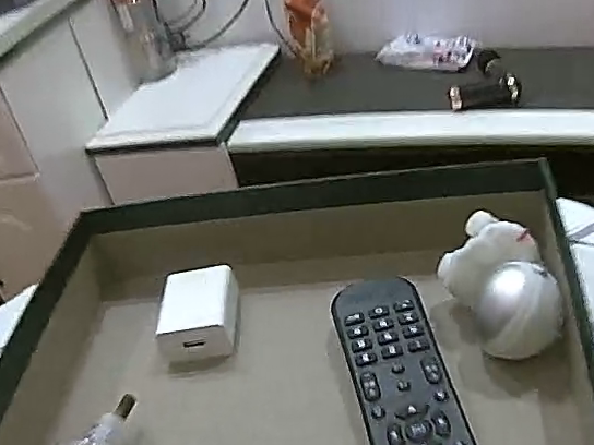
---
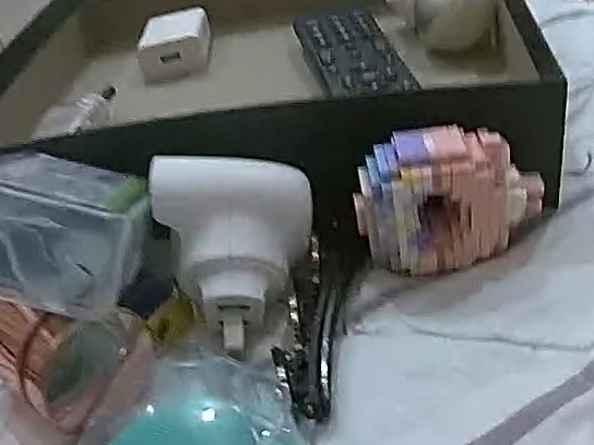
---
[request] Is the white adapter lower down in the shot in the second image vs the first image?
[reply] no
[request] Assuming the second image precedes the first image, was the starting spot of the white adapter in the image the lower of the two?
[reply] no
